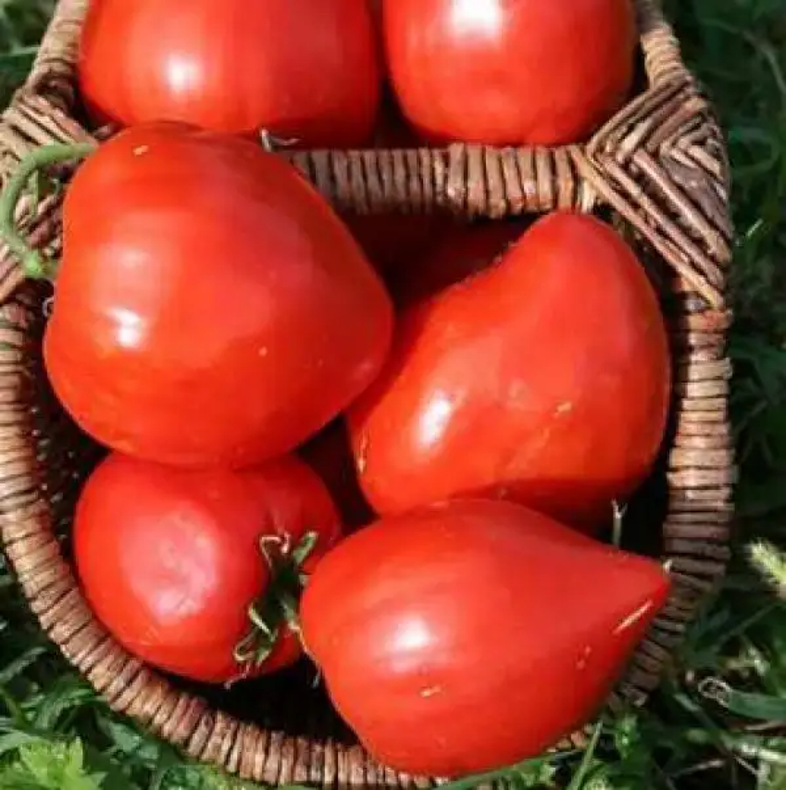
I'm curious how long the green tomato stem at 275,599 is. Use millimetres. Return JSON.
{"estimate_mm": 44}
To pick up the red tomato at 473,634, how wide is it across in millimetres? Return JSON.
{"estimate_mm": 73}
How far is the red tomato at 473,634 away from the green tomato stem at 275,599 in millimetres? Return JSON.
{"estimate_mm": 76}
